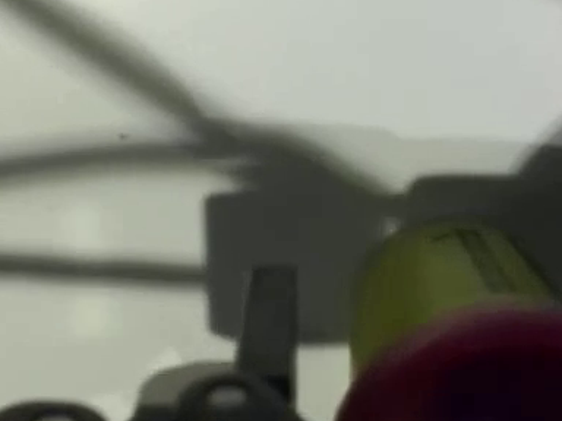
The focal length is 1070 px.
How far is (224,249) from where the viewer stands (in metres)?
0.196

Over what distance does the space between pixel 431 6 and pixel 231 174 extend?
4.5 cm

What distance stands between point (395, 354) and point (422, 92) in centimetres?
5.8

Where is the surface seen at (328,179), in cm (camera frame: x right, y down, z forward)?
(0.9, -0.6, 19.1)

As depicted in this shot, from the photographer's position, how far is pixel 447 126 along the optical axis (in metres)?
0.187

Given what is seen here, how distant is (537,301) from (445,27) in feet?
0.181

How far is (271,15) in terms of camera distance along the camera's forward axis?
0.590 ft

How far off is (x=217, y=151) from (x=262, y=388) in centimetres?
7.3

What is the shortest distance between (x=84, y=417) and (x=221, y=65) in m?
0.082

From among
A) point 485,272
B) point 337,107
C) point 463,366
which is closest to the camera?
point 463,366

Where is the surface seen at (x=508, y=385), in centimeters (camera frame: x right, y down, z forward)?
(3.1, 2.4, 14.5)

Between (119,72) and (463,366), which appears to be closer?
(463,366)

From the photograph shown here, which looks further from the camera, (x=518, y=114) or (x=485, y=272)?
(x=518, y=114)

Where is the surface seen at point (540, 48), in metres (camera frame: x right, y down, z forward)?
(0.045, -0.028, 0.182)

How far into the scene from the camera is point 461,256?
0.174 meters

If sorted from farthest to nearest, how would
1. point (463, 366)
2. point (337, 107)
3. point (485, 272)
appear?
point (337, 107), point (485, 272), point (463, 366)

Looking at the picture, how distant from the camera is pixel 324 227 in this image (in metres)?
0.195

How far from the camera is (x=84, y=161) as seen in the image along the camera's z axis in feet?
0.622

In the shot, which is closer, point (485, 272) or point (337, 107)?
point (485, 272)

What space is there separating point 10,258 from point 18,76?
0.112ft

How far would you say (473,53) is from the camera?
18.2 cm

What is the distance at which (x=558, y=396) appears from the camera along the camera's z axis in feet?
0.479

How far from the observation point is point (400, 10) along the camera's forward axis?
0.589ft
